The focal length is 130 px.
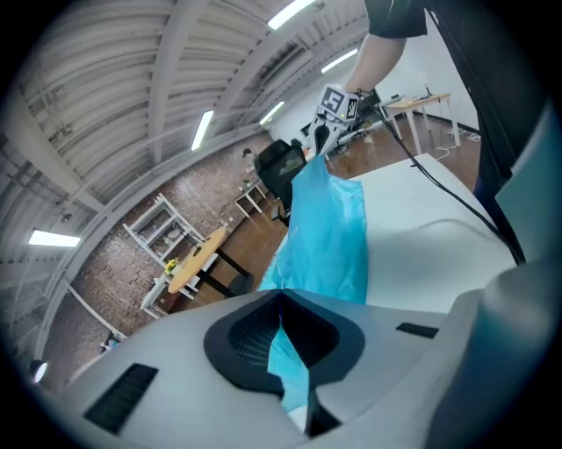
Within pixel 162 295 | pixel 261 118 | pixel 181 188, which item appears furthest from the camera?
pixel 261 118

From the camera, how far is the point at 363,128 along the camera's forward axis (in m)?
3.812

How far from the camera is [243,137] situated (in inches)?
182.14

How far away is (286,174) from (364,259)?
1199mm

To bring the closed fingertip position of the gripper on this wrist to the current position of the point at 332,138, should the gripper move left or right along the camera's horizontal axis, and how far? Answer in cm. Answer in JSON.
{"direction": "right", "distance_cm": 14.3}

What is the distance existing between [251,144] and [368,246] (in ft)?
19.767

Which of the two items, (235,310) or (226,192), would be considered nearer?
(235,310)

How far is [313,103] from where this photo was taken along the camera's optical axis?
162.35 inches

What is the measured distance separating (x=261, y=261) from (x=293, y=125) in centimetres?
570.8

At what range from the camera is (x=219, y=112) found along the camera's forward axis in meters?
2.600

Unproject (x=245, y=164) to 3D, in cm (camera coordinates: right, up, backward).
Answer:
(-121.3, 216.1, -472.2)

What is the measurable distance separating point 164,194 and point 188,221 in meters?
0.942

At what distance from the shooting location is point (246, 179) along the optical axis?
461.6 cm

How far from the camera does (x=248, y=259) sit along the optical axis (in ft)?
7.233

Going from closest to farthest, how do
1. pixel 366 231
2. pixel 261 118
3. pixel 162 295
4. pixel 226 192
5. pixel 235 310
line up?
pixel 235 310 → pixel 366 231 → pixel 162 295 → pixel 226 192 → pixel 261 118

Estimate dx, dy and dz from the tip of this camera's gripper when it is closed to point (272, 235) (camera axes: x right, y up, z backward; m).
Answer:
(-0.096, -0.196, -2.234)

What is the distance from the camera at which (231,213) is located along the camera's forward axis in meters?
3.997

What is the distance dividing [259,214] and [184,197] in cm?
210.8

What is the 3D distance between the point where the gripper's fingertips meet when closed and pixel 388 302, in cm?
20.5

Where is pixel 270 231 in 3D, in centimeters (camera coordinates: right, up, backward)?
(-12.8, -18.4, -252.2)

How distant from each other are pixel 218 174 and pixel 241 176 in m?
0.849

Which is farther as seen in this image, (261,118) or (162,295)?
(261,118)

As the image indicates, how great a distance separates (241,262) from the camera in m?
2.251

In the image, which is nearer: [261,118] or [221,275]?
[221,275]

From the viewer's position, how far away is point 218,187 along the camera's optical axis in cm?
382.2

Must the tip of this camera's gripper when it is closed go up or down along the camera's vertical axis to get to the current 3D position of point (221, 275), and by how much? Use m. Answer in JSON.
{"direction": "down", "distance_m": 0.984}

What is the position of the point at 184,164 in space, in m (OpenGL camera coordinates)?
(-2.605, 1.609, -3.125)
